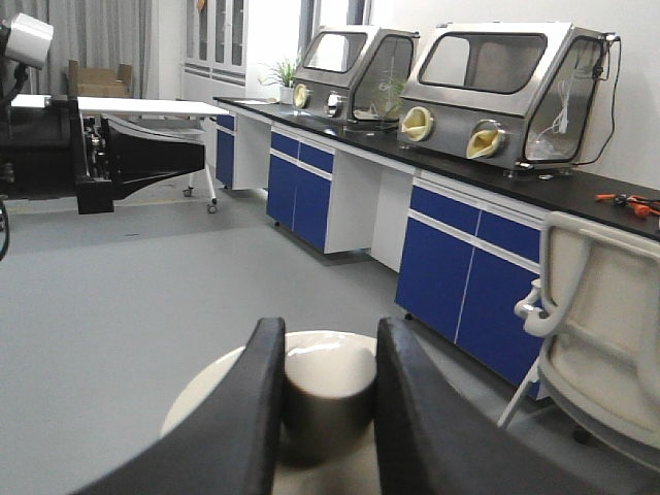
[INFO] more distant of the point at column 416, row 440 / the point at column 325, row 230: The point at column 325, row 230
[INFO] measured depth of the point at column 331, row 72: 3.0 m
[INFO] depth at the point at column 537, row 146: 2.0 m
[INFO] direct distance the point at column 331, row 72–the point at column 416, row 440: 3.1 m
